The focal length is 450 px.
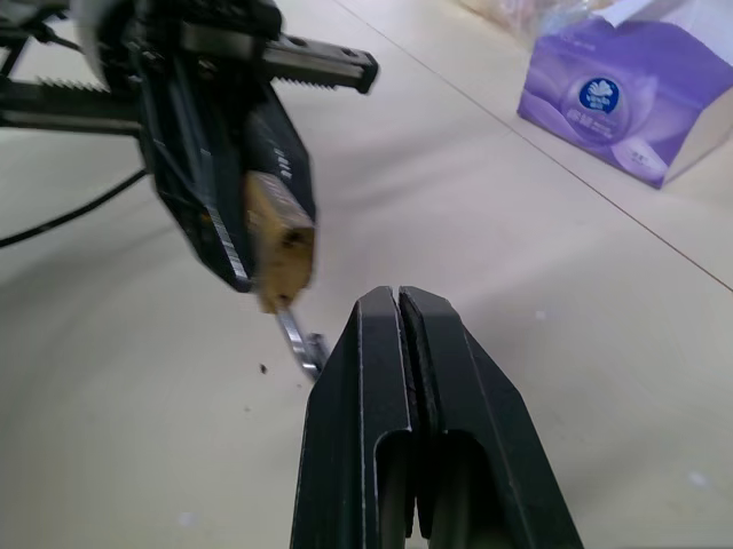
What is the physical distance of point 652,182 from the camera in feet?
0.93

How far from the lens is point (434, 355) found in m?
0.07

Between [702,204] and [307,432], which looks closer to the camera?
[307,432]

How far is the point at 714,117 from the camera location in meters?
0.27

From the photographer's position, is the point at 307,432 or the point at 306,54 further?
the point at 306,54

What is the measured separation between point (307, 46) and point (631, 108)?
21.9 cm

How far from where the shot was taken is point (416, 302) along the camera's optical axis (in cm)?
8.0

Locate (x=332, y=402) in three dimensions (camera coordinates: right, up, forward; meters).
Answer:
(-0.004, -0.019, 0.066)

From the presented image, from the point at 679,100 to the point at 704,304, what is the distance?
11.9cm

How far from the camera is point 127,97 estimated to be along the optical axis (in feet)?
0.45

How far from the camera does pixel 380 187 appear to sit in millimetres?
286

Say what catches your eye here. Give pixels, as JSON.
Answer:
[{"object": "silvery shackle", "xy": [300, 341]}]

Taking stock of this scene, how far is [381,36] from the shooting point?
45.0 centimetres

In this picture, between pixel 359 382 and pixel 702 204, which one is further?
pixel 702 204

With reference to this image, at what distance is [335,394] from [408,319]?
0.064 feet

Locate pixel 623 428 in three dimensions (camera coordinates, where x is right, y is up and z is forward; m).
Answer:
(0.109, -0.064, 0.185)

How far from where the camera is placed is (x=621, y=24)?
267 millimetres

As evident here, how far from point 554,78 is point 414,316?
287mm
